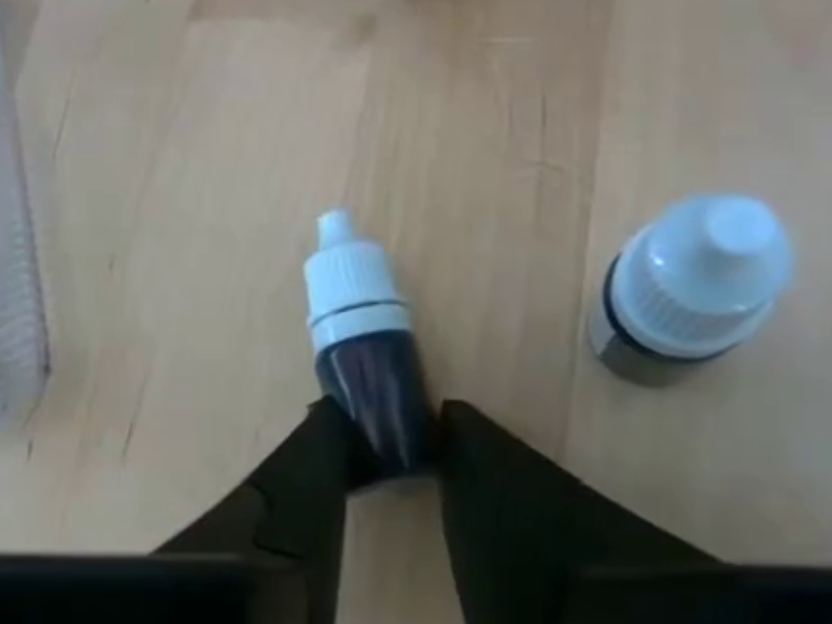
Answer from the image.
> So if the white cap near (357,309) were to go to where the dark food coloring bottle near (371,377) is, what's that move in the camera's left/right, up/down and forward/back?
right 0.2 centimeters, down 1.1 centimeters, back 0.4 centimeters
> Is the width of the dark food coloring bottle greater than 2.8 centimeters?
no
